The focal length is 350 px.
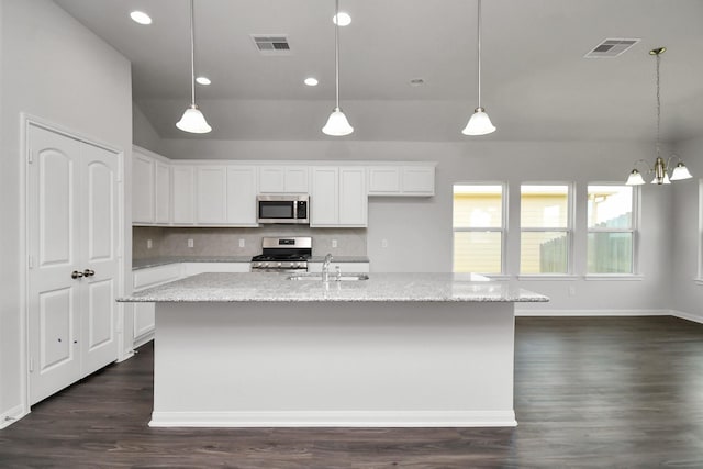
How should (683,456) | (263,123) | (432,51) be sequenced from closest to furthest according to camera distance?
(683,456) < (432,51) < (263,123)

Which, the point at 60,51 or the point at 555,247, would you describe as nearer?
the point at 60,51

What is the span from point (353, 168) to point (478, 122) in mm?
2922

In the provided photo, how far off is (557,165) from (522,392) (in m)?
4.03

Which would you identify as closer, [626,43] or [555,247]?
[626,43]

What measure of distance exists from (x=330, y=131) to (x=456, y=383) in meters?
1.99

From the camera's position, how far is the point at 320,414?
241 cm

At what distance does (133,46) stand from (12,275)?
7.60ft

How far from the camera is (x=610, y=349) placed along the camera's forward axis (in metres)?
4.02

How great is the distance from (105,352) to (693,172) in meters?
8.03

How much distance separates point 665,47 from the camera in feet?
11.0

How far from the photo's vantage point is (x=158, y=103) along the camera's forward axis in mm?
4781

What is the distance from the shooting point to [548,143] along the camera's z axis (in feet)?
18.2

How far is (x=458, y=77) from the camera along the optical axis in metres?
3.98

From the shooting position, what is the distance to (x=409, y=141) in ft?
18.0

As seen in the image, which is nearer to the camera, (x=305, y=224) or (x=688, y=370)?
(x=688, y=370)

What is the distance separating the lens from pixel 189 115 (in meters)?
2.38

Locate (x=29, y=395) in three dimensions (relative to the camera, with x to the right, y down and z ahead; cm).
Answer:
(-235, 118, 255)

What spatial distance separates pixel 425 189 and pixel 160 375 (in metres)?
4.05

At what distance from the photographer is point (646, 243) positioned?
222 inches

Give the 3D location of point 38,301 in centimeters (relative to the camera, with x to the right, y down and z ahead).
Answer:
(-235, 50, 263)

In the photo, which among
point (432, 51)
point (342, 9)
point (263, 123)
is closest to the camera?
point (342, 9)

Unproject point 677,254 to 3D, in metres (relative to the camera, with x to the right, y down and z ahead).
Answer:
(5.18, 0.31, 5.56)
